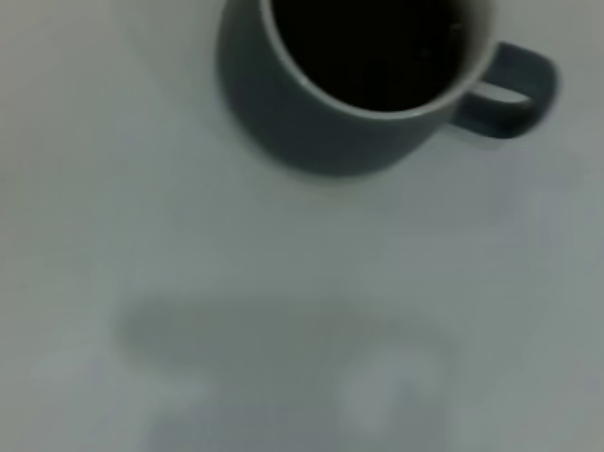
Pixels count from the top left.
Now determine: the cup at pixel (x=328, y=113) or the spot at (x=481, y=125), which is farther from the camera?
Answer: the spot at (x=481, y=125)
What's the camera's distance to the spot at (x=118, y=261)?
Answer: approximately 37.9 centimetres
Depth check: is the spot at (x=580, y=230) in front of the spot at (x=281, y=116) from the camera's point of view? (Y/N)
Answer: N
